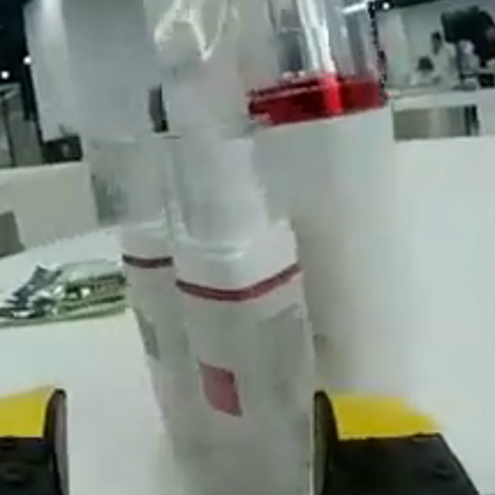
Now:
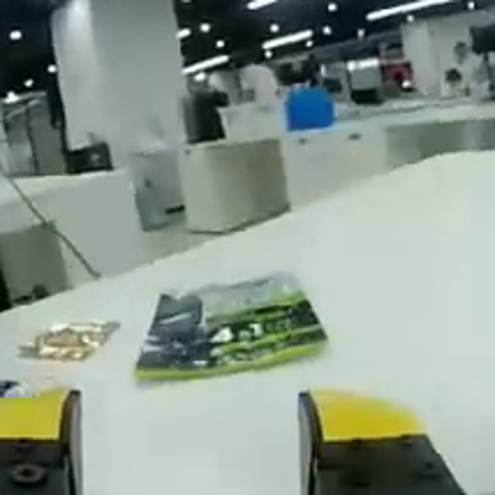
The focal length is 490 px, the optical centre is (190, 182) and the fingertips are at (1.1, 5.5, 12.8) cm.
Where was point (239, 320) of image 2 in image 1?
[74, 285]
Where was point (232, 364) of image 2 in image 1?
[57, 316]
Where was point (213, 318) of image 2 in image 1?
[62, 283]
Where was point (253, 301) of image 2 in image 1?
[94, 271]
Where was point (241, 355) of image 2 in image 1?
[66, 310]
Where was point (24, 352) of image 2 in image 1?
out of view
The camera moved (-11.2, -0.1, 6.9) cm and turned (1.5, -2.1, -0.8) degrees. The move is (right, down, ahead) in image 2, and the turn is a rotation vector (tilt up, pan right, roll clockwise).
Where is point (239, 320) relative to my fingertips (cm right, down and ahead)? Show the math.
Same point in image 1: (74, 285)
Lens distortion: small
Corrected for the turn = (74, 285) rotated by (-1.5, 2.1, 0.8) degrees = (91, 296)
Shift in x = 91 - 239 = -148 px
Pixels from centre = 91 - 190 = -99 px
Depth = (focal length × move right - pixels from centre × move ahead) / shift = (490 × (-11.2) - (-99) × 6.9) / (-148) = (-5488 - (-683.1)) / (-148) = -4804.9 / (-148) = 32.5 cm
Right of the camera ≈ 3.4 cm
Down from the camera ≈ 9.5 cm
From the fingertips = (right, down, depth) - fingertips = (3.4, 9.5, 32.5) - (1.1, 5.5, 12.8) = (2.3, 4.0, 19.7) cm
If I closed now, would that point be between the fingertips? no
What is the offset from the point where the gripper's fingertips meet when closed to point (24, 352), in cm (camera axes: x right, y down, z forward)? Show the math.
Same point in image 1: out of view, so can't triangulate
Estimated depth ≈ 34.0 cm
Right of the camera ≈ -12.6 cm
Down from the camera ≈ 12.9 cm
From the fingertips = (right, down, depth) - fingertips = (-12.6, 12.9, 34.0) - (1.1, 5.5, 12.8) = (-13.7, 7.4, 21.2) cm
If I closed now, would that point be between the fingertips? no
